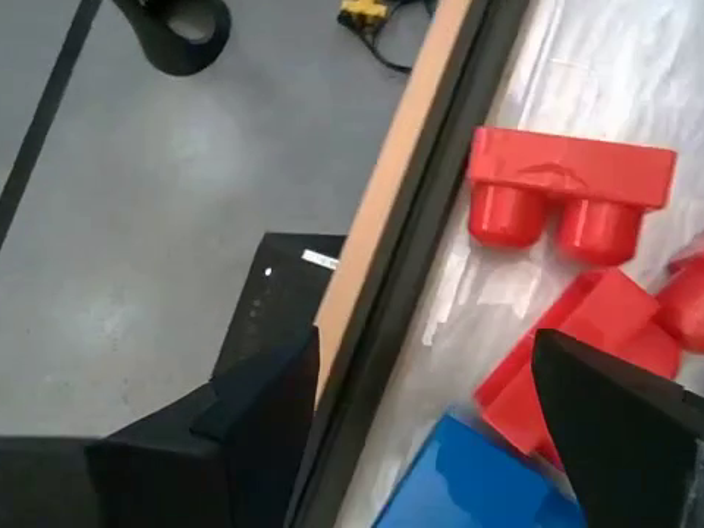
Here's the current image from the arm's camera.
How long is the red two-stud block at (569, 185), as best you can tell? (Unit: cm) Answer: It measures roughly 6.0 centimetres.
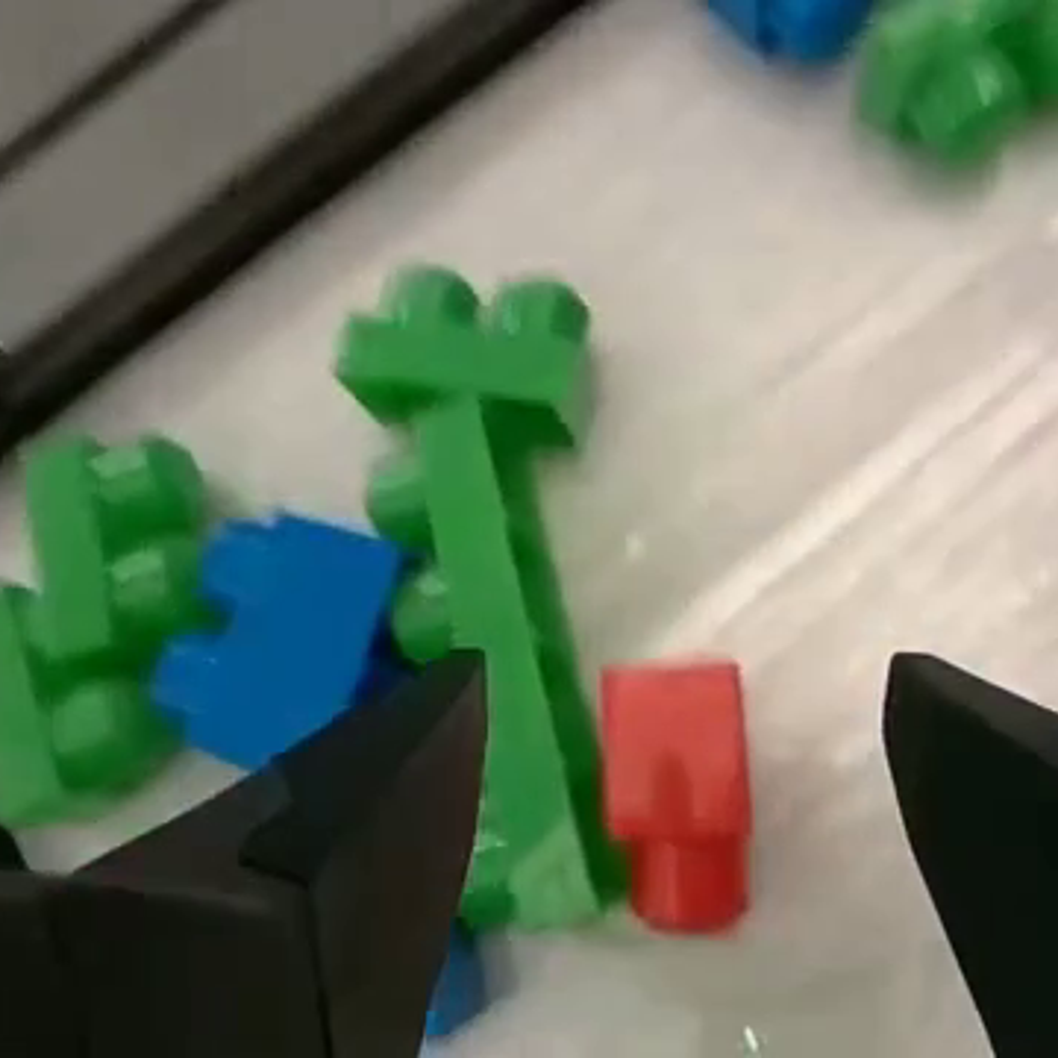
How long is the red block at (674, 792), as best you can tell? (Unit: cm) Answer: It measures roughly 5.7 centimetres.
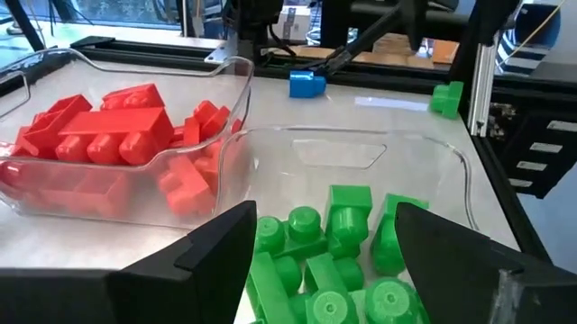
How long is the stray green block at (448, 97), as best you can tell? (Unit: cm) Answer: It measures roughly 5.3 centimetres.
